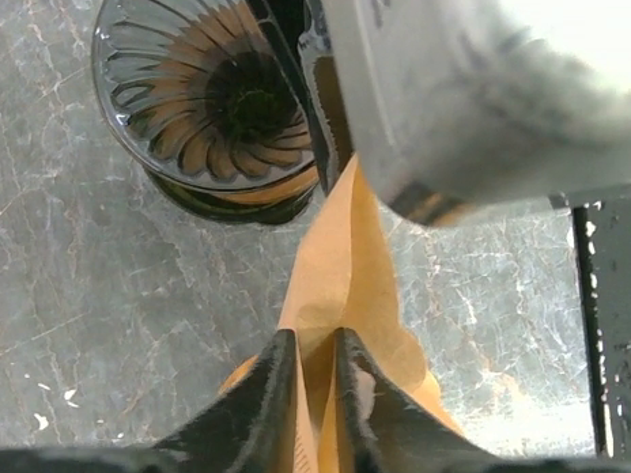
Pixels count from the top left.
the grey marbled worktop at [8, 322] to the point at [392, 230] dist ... 25.5 centimeters.
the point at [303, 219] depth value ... 37.8 centimeters.
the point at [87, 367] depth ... 37.5 centimeters.
